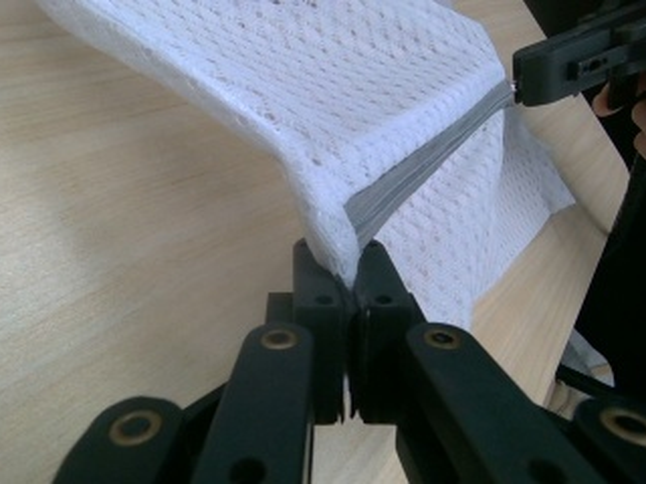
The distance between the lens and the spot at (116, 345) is 10 centimetres.
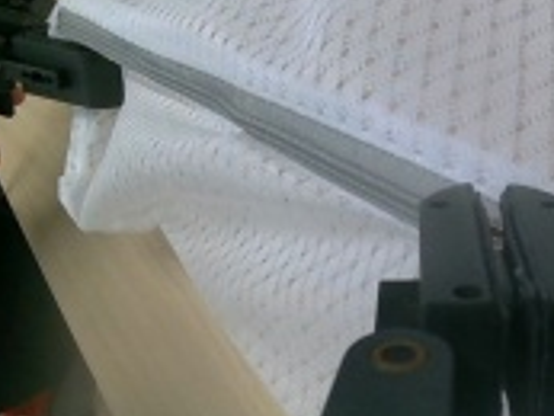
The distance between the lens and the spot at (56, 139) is 43 centimetres.
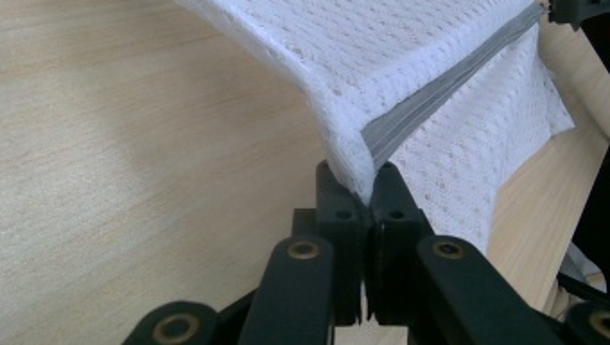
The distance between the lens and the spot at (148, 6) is 13 centimetres.
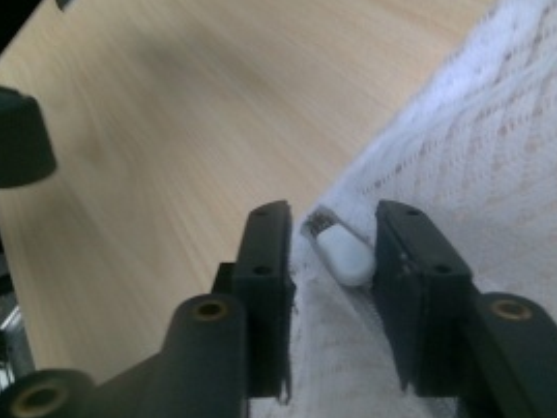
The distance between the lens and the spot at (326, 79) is 15 centimetres.
